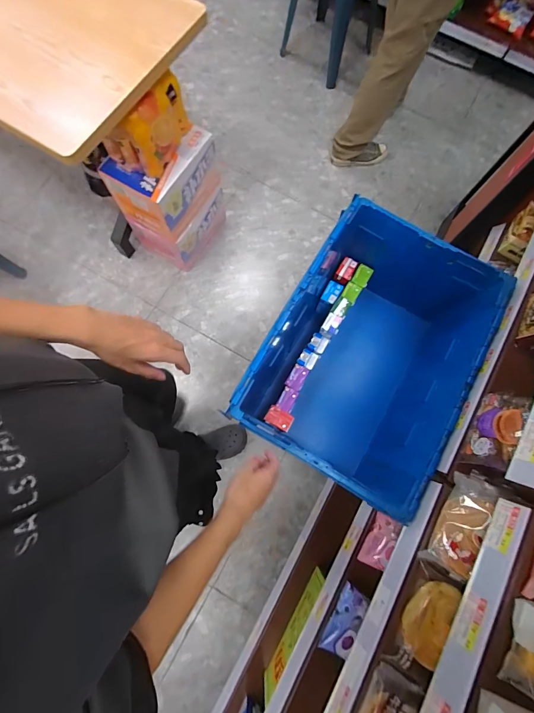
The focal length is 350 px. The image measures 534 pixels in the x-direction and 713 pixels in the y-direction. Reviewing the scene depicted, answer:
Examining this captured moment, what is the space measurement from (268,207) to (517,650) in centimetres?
173.6

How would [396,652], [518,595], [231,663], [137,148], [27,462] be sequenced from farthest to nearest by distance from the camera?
[231,663] > [137,148] > [396,652] > [518,595] > [27,462]

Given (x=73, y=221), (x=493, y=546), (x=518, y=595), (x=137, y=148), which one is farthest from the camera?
(x=73, y=221)

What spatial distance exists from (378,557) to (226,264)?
4.192 feet

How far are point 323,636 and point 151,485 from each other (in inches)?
28.87

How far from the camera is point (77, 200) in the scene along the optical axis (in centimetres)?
167.0

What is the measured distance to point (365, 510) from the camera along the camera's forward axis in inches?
35.60

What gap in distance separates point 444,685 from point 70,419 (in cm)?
52.4

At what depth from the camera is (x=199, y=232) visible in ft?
4.795

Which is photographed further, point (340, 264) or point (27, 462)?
point (340, 264)

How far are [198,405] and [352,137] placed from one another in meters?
1.419

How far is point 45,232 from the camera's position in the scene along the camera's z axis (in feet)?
5.492

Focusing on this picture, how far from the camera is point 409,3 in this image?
3.786 feet

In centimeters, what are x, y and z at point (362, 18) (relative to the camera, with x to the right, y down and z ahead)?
(56.4, -199.7, 205.6)

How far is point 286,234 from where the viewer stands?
1.667 m

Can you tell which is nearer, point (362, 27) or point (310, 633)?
point (310, 633)

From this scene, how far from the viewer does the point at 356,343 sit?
1017 mm

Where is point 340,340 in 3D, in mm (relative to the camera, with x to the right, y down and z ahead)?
(220, -47, 1035)

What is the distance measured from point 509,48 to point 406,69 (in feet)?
3.429

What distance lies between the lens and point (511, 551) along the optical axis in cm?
43.7

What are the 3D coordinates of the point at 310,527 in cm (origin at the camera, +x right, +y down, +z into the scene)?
(15.5, 60.6, 123.3)

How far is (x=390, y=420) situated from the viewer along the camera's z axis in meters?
0.926

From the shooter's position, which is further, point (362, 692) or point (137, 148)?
point (137, 148)
